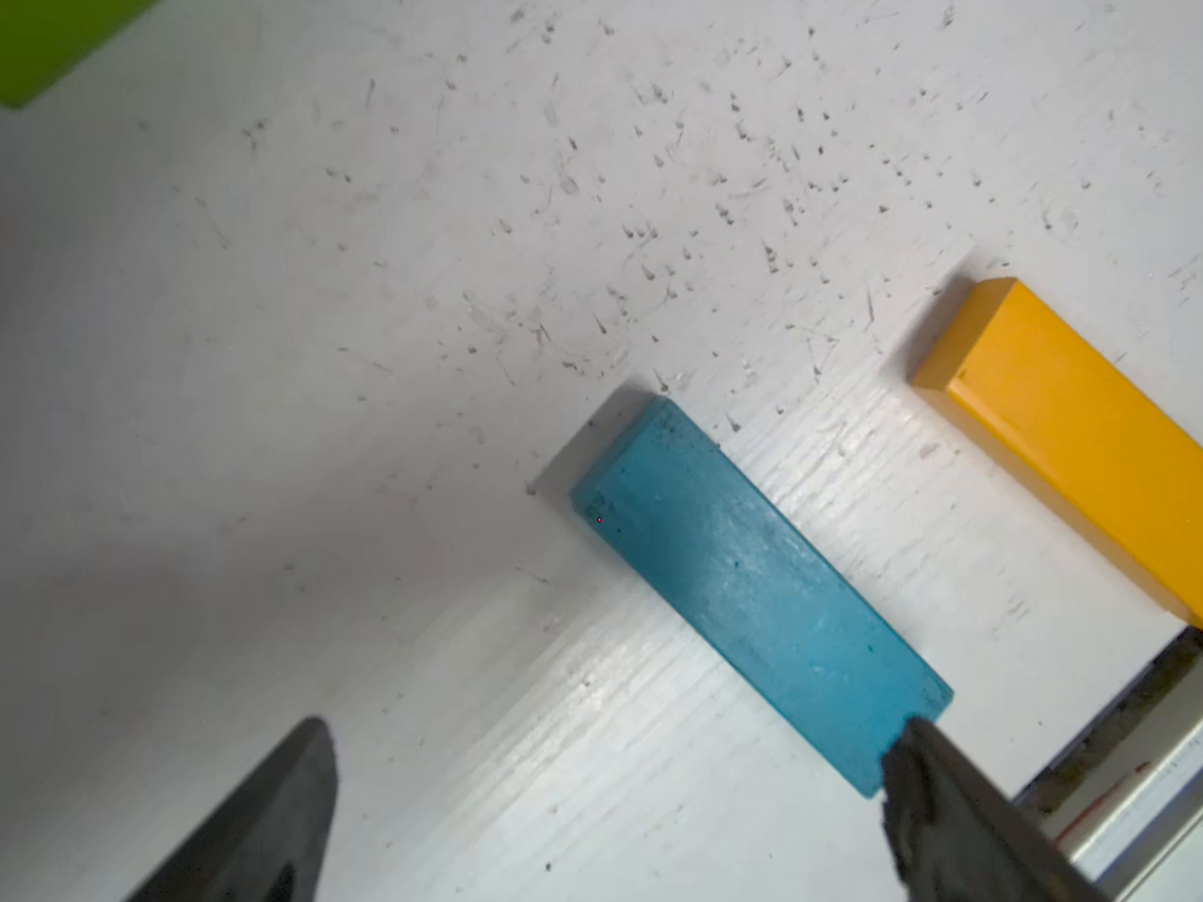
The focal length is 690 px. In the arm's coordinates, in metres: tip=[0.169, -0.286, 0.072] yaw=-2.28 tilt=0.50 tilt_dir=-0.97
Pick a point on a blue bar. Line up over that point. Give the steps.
Blue bar: pixel (669, 502)
Going straight down, the gripper lands at: (569, 598)
Error right in the picture ≈ 0.019 m
Error up in the picture ≈ 0.022 m
Picture right, in the arm's axes = (cos(yaw), sin(yaw)) = (cos(-2.28), sin(-2.28)) = (-0.651, -0.759)
Picture up, in the arm's axes = (-sin(yaw), cos(yaw)) = (0.759, -0.651)
Move = error right × picture right + error up × picture up = 0.019 × (-0.651, -0.759) + 0.022 × (0.759, -0.651) = (0.004, -0.029) m
Goal = tip + move = (0.169, -0.286) + (0.004, -0.029) = (0.173, -0.315) m
Length of the move = √(0.004² + (-0.029)²) = 0.029 m
Lined up before moving (within 0.02 m)? 0.029 ≥ 0.02, so no
